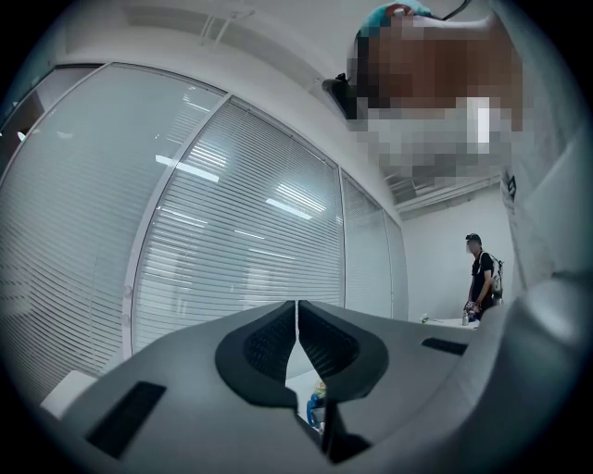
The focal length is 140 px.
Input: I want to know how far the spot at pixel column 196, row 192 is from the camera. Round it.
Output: 48 cm
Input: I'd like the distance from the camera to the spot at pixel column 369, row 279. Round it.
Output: 115 cm
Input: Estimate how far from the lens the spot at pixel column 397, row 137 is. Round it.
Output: 169 cm
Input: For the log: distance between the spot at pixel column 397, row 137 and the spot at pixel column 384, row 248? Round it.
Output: 183 cm
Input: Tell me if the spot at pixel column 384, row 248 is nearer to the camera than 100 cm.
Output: no
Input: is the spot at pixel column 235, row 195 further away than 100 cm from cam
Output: no
